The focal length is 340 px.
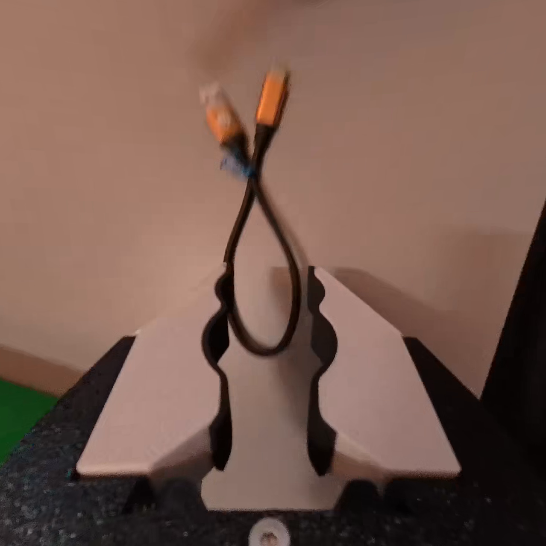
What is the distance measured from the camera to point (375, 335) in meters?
0.095

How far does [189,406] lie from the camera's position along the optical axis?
0.237 ft

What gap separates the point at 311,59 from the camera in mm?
191

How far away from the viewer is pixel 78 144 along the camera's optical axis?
21.2cm

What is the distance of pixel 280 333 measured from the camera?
0.188 meters

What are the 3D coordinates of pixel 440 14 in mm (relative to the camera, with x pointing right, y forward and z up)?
(81, 181, 123)

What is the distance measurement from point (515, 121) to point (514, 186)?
0.031 m

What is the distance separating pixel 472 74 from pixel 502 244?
8.3cm

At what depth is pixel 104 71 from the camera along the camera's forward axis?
21.0 cm

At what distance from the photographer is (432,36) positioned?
18.2 cm

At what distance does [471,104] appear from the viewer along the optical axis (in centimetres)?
17.7

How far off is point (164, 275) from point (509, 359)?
202mm

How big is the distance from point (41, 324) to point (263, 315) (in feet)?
0.465

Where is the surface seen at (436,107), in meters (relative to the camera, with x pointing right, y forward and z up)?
(0.081, 0.180, 0.079)

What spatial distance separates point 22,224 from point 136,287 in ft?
0.277

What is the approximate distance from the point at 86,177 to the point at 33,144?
0.133 feet

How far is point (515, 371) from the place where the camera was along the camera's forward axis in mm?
186

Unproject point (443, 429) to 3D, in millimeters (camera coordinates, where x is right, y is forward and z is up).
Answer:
(35, 68, -33)
